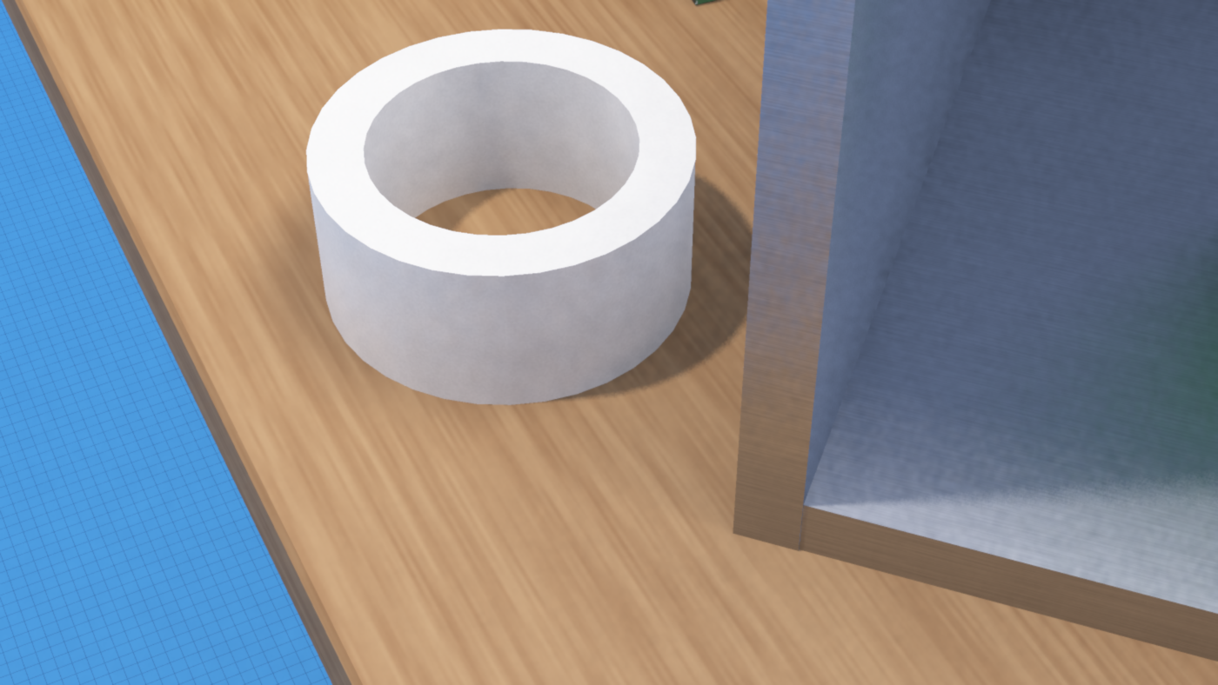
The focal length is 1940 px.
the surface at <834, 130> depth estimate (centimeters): 39.8
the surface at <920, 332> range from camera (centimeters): 52.5
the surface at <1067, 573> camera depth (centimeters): 46.6
